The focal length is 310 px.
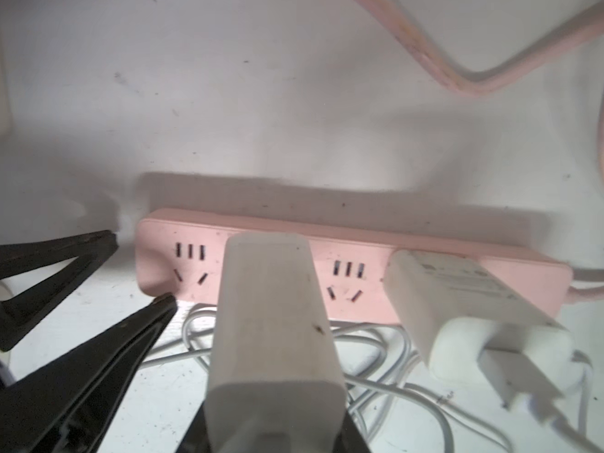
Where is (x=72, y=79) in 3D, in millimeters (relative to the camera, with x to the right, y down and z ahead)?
(-123, -73, 154)

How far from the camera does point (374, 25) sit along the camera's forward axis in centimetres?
15.4

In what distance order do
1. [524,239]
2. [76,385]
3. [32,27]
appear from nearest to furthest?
[76,385] → [32,27] → [524,239]

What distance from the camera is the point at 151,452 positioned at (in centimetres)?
23.2

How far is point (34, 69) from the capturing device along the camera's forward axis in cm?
15.2

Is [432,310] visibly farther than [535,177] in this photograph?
No

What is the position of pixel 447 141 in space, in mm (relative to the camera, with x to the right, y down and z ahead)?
(74, -41, 171)

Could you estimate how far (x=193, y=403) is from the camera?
8.65 inches

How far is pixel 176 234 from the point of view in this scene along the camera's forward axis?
154 millimetres

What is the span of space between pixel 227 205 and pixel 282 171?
3.7 cm

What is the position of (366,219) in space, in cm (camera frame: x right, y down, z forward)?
(3.6, -0.3, 18.2)

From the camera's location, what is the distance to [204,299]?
6.52 inches

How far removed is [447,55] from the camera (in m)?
0.161

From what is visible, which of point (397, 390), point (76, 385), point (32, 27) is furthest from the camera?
point (397, 390)

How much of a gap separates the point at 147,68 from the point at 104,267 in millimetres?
116

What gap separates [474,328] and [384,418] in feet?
0.506

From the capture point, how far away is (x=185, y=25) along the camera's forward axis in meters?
0.150

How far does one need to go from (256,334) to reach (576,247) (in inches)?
8.17

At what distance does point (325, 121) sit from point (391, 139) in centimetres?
3.6

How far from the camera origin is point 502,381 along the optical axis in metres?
0.101

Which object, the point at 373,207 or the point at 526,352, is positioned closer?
the point at 526,352

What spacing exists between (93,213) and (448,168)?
0.674 feet

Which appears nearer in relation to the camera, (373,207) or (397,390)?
(373,207)
